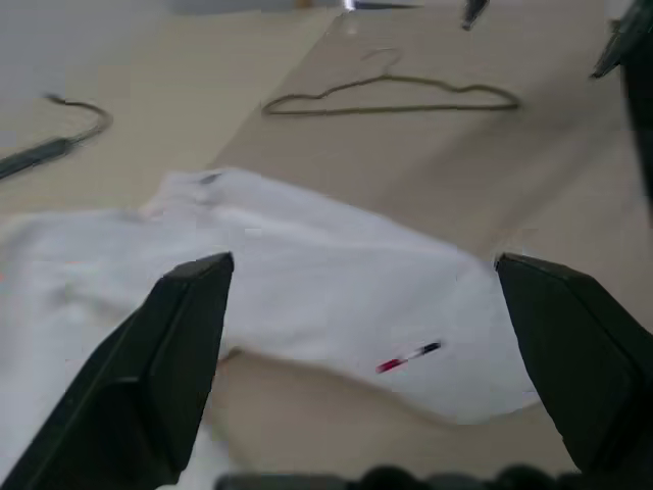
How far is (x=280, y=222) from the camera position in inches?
12.55

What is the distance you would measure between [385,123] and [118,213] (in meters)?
0.285

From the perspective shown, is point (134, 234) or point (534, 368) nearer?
point (534, 368)

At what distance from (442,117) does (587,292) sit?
0.380 metres

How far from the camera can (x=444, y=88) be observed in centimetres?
46.3

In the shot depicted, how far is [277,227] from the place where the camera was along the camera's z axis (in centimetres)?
31.5

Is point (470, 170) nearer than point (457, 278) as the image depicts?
No

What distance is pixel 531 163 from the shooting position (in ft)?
1.125

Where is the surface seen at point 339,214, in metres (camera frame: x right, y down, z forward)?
(0.012, -0.025, 0.313)

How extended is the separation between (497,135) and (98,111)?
564 millimetres

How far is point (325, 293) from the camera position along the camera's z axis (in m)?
0.268

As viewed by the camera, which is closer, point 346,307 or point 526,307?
point 526,307

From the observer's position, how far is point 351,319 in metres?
0.253

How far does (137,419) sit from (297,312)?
0.655ft

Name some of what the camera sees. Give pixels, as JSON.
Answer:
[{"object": "wire hanger", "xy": [393, 92]}]

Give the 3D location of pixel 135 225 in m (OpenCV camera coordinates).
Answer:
(-0.167, -0.019, 0.355)

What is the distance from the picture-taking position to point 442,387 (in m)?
0.218

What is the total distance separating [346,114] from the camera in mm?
461
